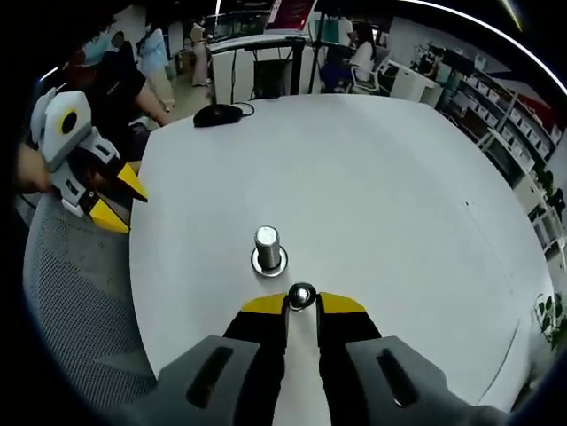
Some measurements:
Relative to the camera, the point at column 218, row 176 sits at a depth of 26 cm.
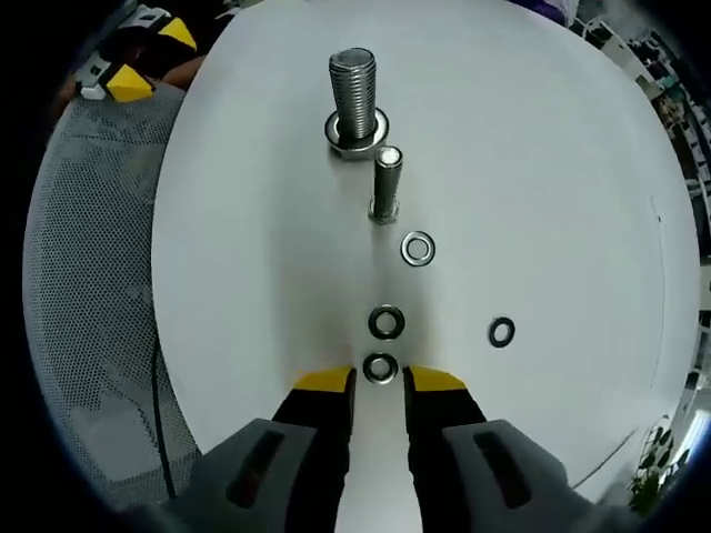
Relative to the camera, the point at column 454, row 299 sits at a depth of 12 cm.
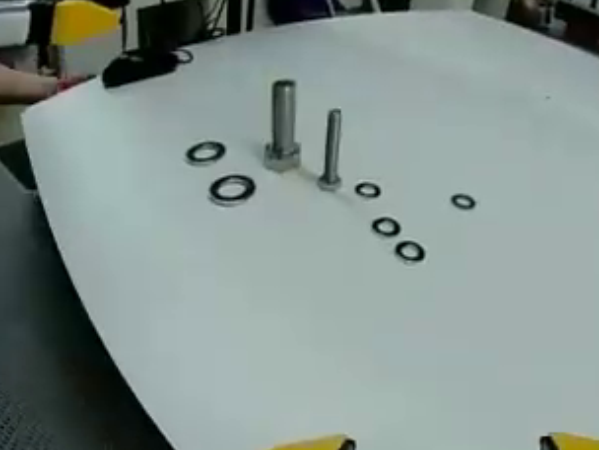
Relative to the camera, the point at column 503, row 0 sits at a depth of 358 cm.
